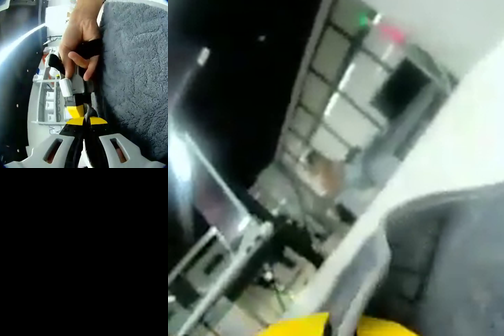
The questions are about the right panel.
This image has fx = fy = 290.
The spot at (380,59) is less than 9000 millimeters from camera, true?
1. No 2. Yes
2
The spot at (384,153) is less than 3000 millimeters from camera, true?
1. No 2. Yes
2
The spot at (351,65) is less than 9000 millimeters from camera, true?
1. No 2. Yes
2
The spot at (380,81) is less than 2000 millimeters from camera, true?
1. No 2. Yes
1
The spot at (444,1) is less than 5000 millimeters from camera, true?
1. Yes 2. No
1
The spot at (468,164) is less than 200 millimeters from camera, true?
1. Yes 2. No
2
